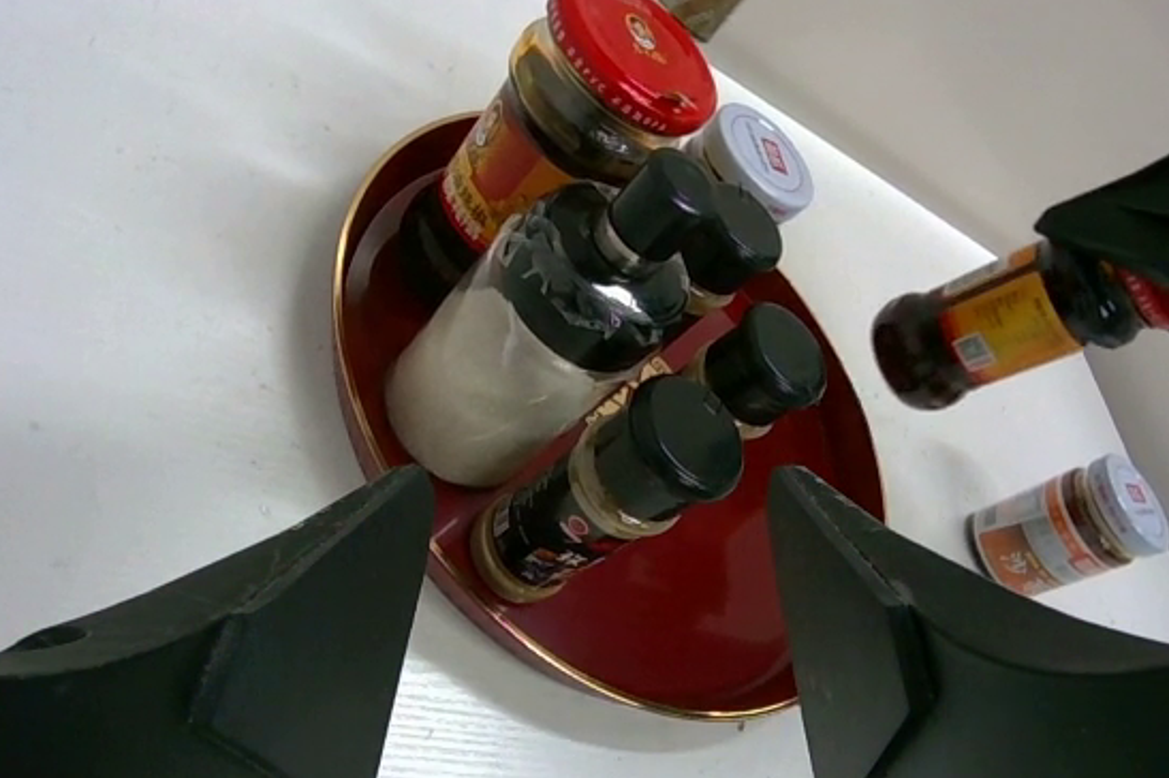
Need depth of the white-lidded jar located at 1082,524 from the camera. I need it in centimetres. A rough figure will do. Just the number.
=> 47
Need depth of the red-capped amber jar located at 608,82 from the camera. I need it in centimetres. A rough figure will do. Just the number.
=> 25
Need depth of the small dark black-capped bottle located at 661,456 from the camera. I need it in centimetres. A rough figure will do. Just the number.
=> 23
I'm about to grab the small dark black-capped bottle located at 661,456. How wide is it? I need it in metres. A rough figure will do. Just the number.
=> 0.03
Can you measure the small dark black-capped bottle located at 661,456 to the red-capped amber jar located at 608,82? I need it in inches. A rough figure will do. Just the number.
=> 5
